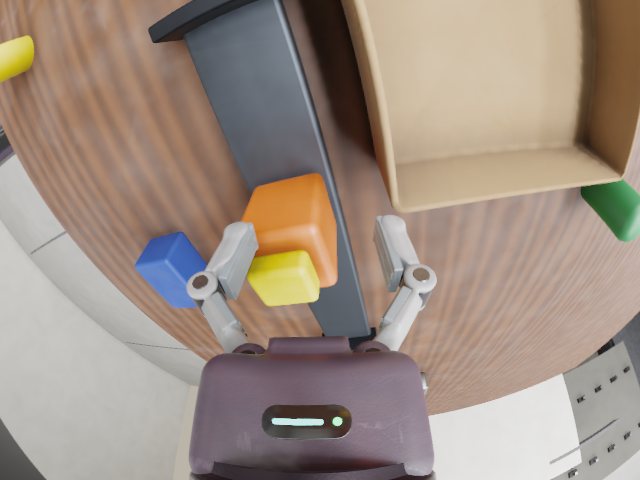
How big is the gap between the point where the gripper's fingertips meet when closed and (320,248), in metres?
0.011

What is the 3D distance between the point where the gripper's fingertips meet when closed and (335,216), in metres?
0.069

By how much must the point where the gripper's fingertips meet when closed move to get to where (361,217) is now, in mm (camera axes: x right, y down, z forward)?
(37, -15, 81)

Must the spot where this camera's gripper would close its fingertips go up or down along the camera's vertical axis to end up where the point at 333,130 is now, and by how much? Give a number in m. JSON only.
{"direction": "up", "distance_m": 0.067}

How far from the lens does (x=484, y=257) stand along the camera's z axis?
0.748ft

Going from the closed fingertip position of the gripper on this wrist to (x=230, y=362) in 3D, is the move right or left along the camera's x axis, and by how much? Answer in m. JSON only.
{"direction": "left", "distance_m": 0.018}

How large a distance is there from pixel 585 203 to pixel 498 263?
0.424ft

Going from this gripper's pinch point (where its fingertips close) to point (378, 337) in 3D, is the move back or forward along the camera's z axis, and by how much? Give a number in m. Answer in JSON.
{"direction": "back", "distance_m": 0.043}

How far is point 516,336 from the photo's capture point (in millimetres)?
379

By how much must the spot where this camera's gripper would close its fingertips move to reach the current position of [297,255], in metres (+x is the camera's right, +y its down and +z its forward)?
(-0.007, 0.010, 0.002)

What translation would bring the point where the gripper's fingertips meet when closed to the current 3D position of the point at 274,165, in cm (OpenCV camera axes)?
(-2.5, -4.5, 3.9)

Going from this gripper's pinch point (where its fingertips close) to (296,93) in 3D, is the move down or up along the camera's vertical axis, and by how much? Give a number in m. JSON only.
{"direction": "up", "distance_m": 0.079}

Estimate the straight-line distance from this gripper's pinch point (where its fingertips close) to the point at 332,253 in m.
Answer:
0.030

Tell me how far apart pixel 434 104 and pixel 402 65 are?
0.032 metres

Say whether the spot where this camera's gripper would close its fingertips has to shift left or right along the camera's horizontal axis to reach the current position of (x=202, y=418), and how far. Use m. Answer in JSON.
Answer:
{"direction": "left", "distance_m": 0.023}

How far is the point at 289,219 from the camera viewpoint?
0.128m

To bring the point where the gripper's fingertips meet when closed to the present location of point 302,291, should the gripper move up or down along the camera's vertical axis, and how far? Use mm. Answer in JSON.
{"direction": "down", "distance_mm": 28}

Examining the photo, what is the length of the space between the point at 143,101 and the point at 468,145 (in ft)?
0.751

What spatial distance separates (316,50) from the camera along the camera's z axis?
0.119m

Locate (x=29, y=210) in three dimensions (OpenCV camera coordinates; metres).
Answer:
(-2.650, -0.269, 1.245)
